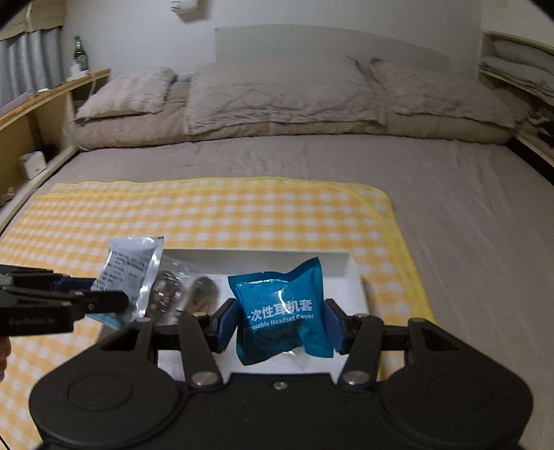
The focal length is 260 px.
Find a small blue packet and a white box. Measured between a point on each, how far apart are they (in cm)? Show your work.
Small blue packet: pixel (281, 317), depth ≈ 11.8 cm
White box: pixel (341, 275), depth ≈ 36.5 cm
Offset across the image ≈ 8.7 cm
Depth offset = 36.5 - 11.8 = 24.7 cm
Distance = √(offset across the image² + depth offset²) = √(8.7² + 24.7²) = 26.2 cm
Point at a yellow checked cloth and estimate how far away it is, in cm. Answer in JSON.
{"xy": [64, 230], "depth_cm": 44.3}
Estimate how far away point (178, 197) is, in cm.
53.4
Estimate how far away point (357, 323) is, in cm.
9.4
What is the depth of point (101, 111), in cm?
69.5
